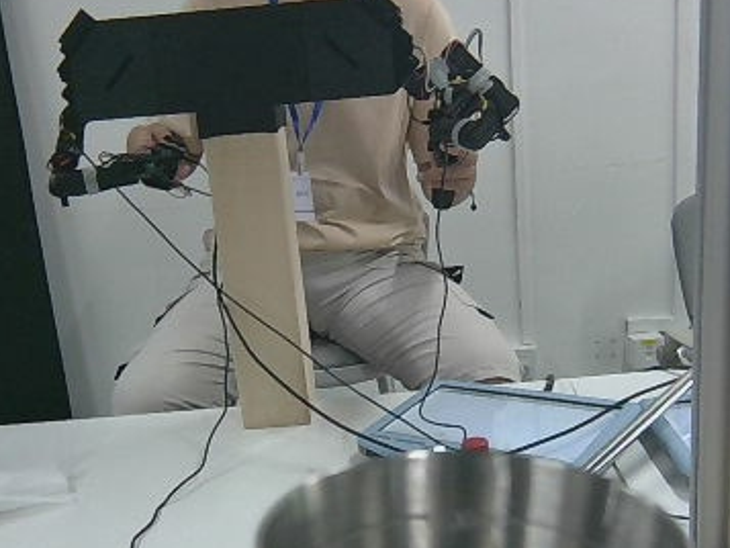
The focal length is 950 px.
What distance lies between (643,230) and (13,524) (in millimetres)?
1945

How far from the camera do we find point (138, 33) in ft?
3.85

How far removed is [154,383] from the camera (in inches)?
57.61

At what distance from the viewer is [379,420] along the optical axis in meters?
1.20

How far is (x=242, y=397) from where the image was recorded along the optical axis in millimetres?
1277

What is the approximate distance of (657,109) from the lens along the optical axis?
2509 millimetres

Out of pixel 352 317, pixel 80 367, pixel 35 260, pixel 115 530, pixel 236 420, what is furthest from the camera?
pixel 80 367

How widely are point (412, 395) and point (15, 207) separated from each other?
153.0 cm

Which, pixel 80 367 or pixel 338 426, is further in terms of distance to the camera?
pixel 80 367

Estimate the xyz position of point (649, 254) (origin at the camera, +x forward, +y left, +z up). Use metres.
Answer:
(2.604, -0.779, 0.052)

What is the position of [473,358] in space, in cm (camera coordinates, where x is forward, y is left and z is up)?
(143.3, -16.4, -12.9)

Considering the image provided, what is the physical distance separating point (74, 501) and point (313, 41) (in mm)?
622

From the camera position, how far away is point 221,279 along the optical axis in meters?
1.24

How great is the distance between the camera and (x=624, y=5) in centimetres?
244.5

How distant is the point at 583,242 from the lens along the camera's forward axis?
2593 millimetres

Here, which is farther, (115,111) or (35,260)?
(35,260)

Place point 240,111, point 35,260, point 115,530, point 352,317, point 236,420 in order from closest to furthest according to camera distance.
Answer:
point 115,530, point 240,111, point 236,420, point 352,317, point 35,260

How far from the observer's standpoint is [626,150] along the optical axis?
8.317 feet

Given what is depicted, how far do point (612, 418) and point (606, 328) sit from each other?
1568mm

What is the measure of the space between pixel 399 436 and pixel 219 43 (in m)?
0.52

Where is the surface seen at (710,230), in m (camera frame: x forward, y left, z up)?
(0.585, -0.212, 0.027)

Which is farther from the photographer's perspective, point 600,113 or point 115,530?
point 600,113

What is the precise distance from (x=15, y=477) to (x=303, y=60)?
0.61 meters
